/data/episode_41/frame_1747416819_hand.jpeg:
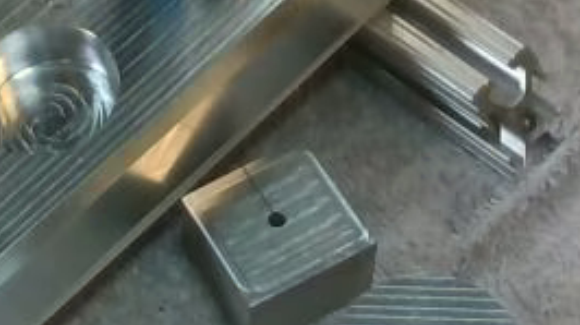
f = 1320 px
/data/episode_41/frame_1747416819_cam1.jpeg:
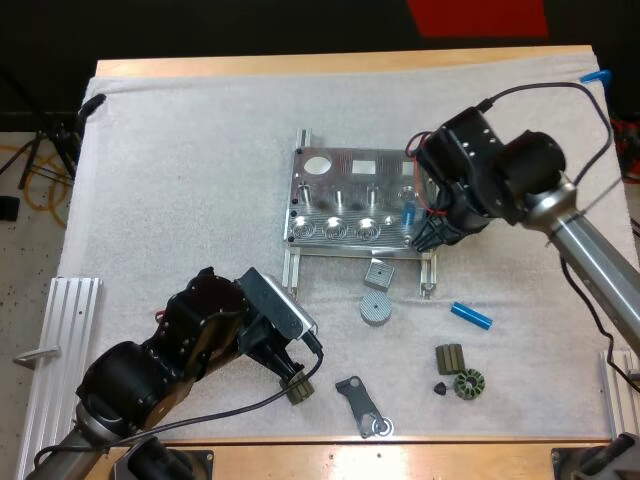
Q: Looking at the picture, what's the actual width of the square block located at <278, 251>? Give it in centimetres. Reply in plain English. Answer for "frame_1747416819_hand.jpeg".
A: About 4.4cm, judging by the image.
